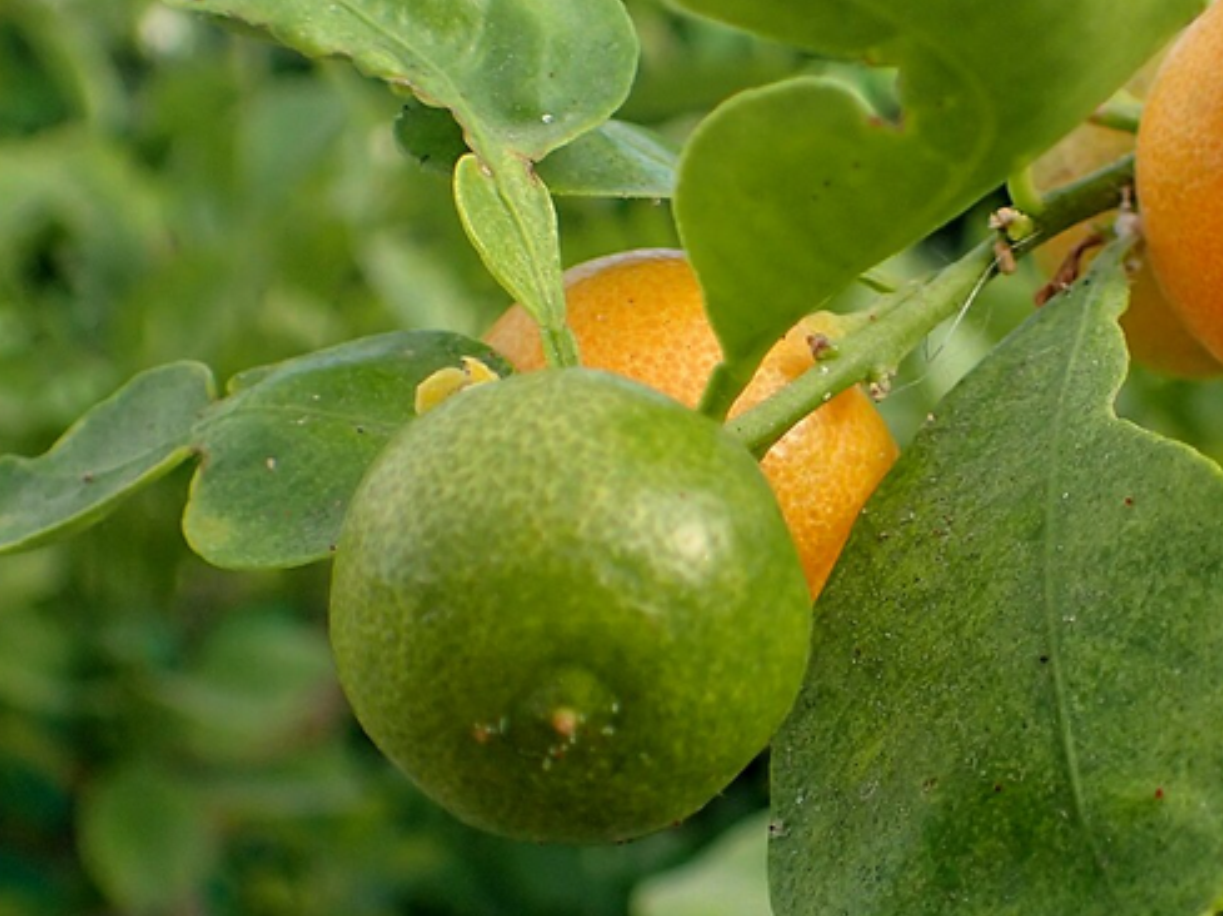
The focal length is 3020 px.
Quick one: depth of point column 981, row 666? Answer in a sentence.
The z-distance from the camera to point column 981, row 666 is 0.205 meters.
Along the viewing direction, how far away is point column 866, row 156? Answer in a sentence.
From the lens, point column 866, row 156 is about 0.198 meters away.
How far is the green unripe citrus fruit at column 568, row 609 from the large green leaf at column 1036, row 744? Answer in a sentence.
The direct distance between the green unripe citrus fruit at column 568, row 609 and the large green leaf at column 1036, row 744 works out to 0.032 meters.
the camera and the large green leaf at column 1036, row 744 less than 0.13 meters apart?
No
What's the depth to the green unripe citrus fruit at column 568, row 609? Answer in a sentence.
In camera coordinates, the green unripe citrus fruit at column 568, row 609 has a depth of 0.193 meters.
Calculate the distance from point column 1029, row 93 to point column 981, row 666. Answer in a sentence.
distance from point column 1029, row 93 to point column 981, row 666 is roughly 0.040 meters
